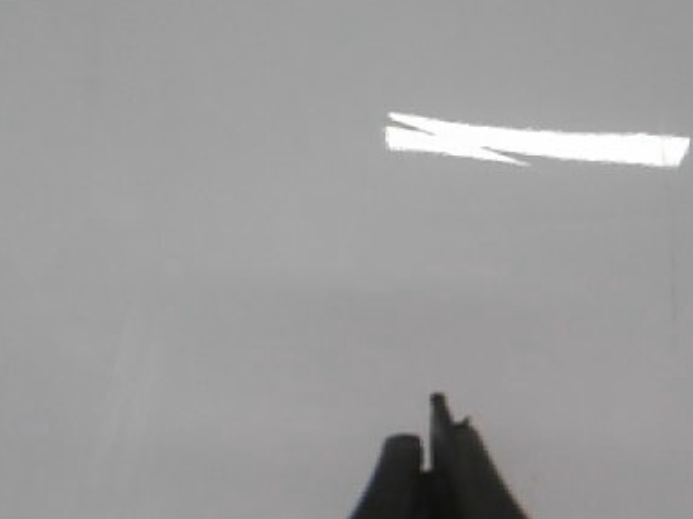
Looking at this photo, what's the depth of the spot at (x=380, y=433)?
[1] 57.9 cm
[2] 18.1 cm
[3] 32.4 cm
3
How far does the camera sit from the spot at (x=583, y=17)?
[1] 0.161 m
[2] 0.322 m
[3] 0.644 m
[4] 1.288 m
2
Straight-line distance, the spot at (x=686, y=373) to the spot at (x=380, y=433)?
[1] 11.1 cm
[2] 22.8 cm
1
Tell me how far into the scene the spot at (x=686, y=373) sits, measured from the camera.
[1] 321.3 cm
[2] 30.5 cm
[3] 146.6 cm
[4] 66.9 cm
2
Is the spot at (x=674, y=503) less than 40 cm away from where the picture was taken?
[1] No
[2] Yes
2
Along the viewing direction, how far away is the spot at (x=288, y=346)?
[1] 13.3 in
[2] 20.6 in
1
